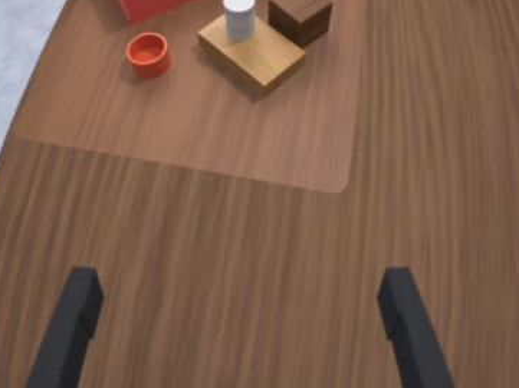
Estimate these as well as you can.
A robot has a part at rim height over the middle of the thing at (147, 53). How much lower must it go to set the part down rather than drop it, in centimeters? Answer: 1.7 centimeters
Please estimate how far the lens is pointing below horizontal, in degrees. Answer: 69 deg
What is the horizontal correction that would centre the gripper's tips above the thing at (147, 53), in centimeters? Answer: 23.5 centimeters
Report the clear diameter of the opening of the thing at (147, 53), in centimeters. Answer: 3.0 centimeters
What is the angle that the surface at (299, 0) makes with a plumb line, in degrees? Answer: 90 deg
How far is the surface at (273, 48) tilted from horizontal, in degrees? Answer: 0 deg
